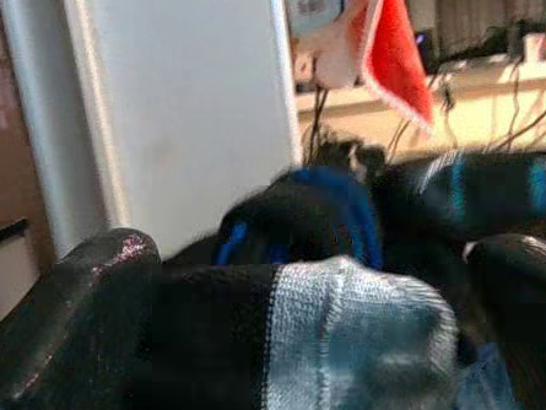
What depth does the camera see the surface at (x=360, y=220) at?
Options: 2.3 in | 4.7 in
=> 4.7 in
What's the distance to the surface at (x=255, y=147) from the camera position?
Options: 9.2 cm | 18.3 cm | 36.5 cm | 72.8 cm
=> 36.5 cm
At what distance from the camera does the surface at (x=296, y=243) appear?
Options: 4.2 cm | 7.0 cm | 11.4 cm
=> 11.4 cm
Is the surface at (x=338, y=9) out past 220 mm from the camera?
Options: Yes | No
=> Yes
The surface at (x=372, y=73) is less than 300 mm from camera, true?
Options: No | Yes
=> No
